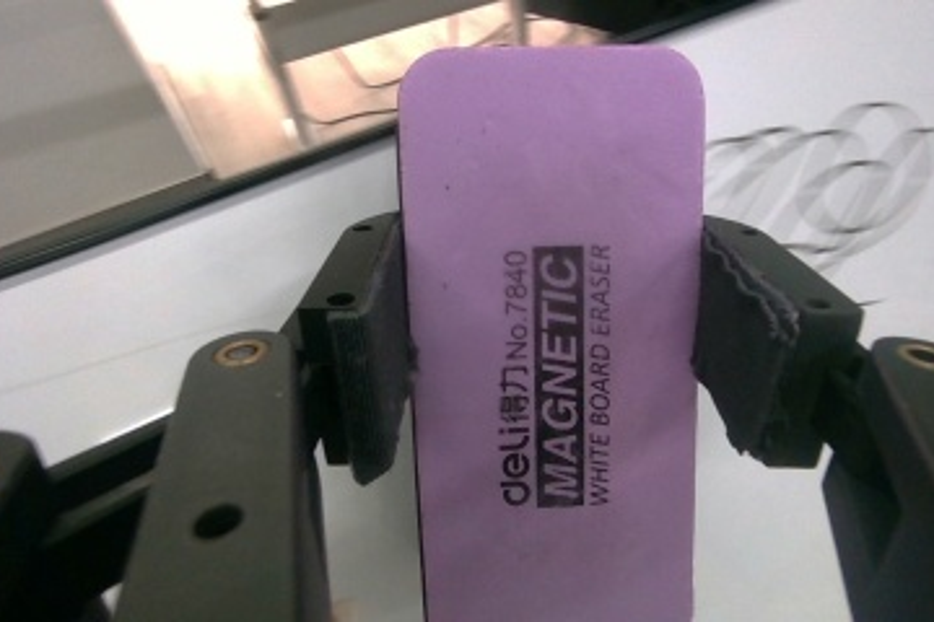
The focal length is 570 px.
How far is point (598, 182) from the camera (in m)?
0.100
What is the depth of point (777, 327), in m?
0.081
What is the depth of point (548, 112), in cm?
9.9
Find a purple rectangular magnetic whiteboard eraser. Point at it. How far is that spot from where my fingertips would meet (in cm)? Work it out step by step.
Where the fingertips would meet: pixel (538, 287), depth ~ 10.8 cm
Purple rectangular magnetic whiteboard eraser: pixel (553, 136), depth ~ 9.9 cm
Ahead = object depth - fingertip depth = 9.9 - 10.8 = -0.9 cm
Right of the fingertips ~ 0.2 cm
Down from the fingertips ~ -2.6 cm
Distance = sqrt(ahead**2 + right**2 + down**2) = sqrt((-0.9)**2 + 0.2**2 + (-2.6)**2) = 2.8 cm
